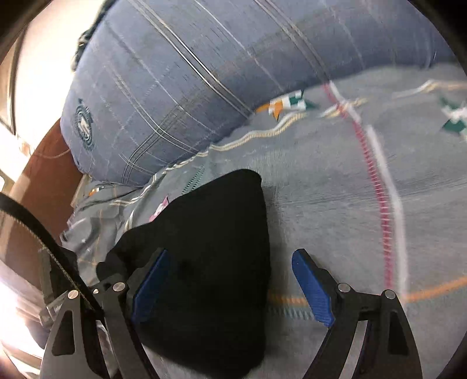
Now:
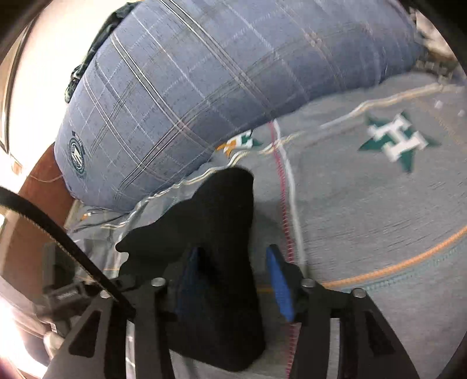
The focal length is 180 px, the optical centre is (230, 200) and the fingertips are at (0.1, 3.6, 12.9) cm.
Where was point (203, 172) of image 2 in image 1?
[240, 137]
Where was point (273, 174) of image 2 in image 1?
[349, 140]
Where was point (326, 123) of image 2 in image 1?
[397, 92]
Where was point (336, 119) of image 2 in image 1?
[405, 90]
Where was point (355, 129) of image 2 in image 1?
[429, 105]
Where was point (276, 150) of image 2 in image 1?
[344, 113]
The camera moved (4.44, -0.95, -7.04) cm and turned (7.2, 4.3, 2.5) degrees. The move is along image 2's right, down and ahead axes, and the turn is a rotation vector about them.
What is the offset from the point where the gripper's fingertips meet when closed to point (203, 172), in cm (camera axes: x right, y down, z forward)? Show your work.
Same point in image 1: (240, 137)
Lens distortion: small
Corrected for the turn = (240, 137) rotated by (-7.2, -4.3, -2.5) degrees = (224, 161)
Disparity in x = 224 - 203 = 21 px
Pixels from centre = 224 - 230 = -6 px
Depth = (focal length * move right - pixels from centre * move ahead) / disparity = (180 * 4.44 - (-6) * (-7.04)) / 21 = (799.2 - 42.24) / 21 = 756.96 / 21 = 36.0 cm
Right of the camera ~ -5.6 cm
Down from the camera ~ -5.7 cm
From the fingertips = (right, down, depth) - fingertips = (-5.6, -5.7, 36.0) - (0.1, 3.6, 12.9) = (-5.7, -9.3, 23.1) cm
Between the fingers? no
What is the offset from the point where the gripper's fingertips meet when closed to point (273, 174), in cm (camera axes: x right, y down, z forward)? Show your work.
Same point in image 1: (349, 140)
Lens distortion: too large to triangulate
Estimated depth ~ 21.2 cm
Right of the camera ~ 5.2 cm
Down from the camera ~ -3.2 cm
From the fingertips = (right, down, depth) - fingertips = (5.2, -3.2, 21.2) - (0.1, 3.6, 12.9) = (5.1, -6.8, 8.3) cm
Between the fingers? no
